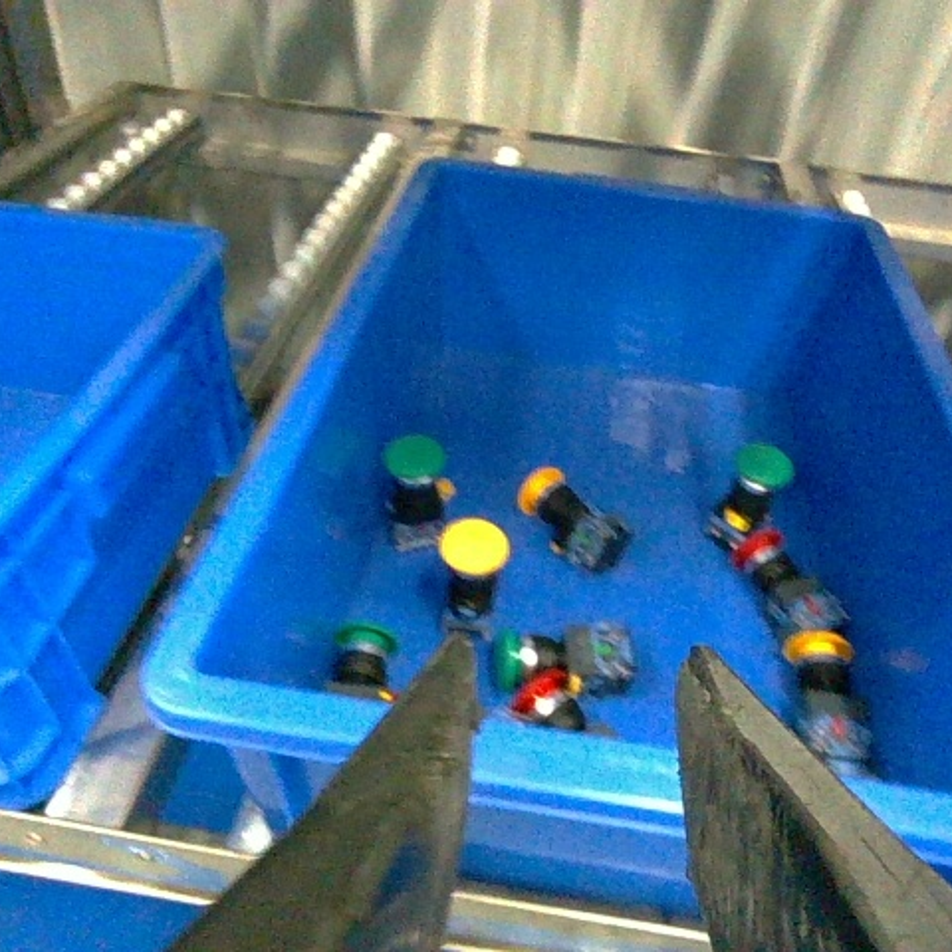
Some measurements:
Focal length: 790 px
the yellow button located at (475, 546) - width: 4 cm
